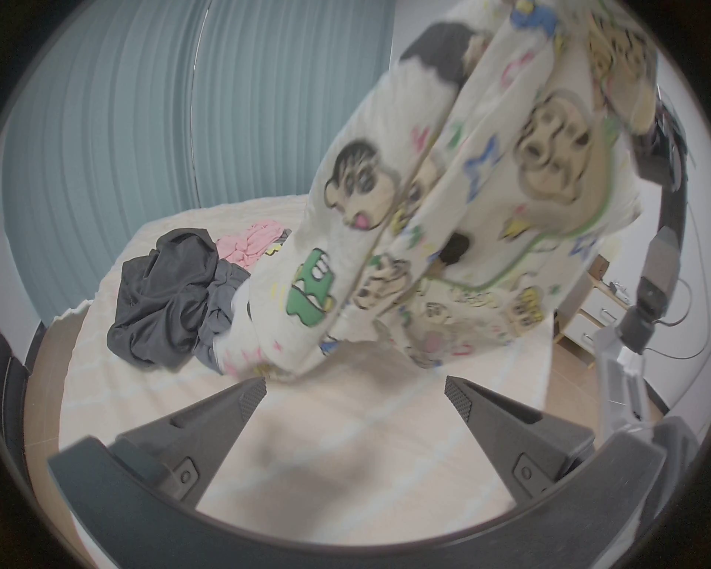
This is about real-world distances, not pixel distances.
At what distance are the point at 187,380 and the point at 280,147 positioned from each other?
1.540 metres

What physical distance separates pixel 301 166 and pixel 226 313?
1531 mm

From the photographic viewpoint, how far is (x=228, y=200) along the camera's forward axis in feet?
3.724

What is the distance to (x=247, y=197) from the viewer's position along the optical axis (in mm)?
1217

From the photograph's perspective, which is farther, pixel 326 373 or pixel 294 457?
pixel 326 373

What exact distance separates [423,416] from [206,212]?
1150 millimetres

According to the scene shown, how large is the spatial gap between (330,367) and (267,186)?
1467mm

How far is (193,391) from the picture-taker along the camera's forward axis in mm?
175

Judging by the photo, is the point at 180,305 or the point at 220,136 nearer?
the point at 180,305

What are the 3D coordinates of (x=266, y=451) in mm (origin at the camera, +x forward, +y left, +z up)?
(142, 87, -166)

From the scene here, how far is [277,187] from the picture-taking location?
1.325m

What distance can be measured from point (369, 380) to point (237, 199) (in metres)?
1.466

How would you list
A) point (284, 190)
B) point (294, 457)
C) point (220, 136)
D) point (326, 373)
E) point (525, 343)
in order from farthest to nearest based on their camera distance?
point (284, 190) → point (220, 136) → point (525, 343) → point (326, 373) → point (294, 457)

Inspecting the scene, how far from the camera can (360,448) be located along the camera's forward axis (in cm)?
15.7

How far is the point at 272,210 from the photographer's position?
0.826m

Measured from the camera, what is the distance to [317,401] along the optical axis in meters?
0.197

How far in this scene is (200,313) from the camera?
210 millimetres

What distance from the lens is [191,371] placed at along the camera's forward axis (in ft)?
0.643

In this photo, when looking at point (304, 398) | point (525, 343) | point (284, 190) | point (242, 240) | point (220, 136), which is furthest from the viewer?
point (284, 190)

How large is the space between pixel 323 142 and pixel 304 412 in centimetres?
178.2

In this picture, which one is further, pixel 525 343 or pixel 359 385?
pixel 525 343

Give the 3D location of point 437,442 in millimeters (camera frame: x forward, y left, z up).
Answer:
(161, -91, -173)

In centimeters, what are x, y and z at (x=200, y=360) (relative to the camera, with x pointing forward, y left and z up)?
(20.6, 20.7, -10.3)
